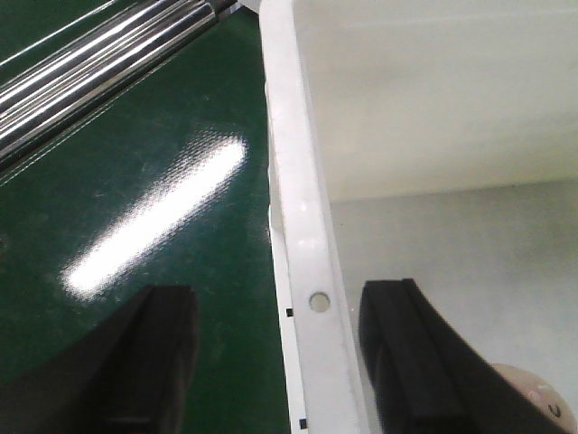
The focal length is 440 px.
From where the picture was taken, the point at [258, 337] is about 35.0 cm away.
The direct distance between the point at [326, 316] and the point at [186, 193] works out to 28.6 cm.
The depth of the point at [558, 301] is 34.4 cm.
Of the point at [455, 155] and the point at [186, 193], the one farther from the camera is the point at [186, 193].
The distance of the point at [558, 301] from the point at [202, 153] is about 32.0 cm.
